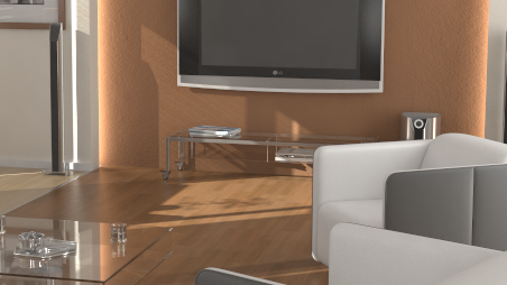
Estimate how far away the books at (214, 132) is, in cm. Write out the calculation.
Endpoints: (188, 130), (240, 133)
True span ≈ 39.6 cm
Apparent span = √((240 - 188)² + (133 - 130)²) = 52 px
Focal length ≈ 990 px
Depth = focal length · true span / apparent span = 990 · 39.6 / 52 = 753.9 cm
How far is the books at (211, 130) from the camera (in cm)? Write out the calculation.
Endpoints: (188, 129), (240, 133)
True span ≈ 39.3 cm
Apparent span = √((240 - 188)² + (133 - 129)²) = 52 px
Depth = focal length · true span / apparent span = 990 · 39.3 / 52 = 748.2 cm
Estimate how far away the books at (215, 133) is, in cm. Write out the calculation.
Endpoints: (189, 132), (240, 133)
True span ≈ 39.0 cm
Apparent span = √((240 - 189)² + (133 - 132)²) = 51 px
Depth = focal length · true span / apparent span = 990 · 39.0 / 51 = 757.1 cm
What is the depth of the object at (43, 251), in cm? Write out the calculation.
Endpoints: (15, 249), (76, 248)
True span ≈ 27.4 cm
Apparent span = √((76 - 15)² + (249 - 248)²) = 61 px
Depth = focal length · true span / apparent span = 990 · 27.4 / 61 = 444.7 cm
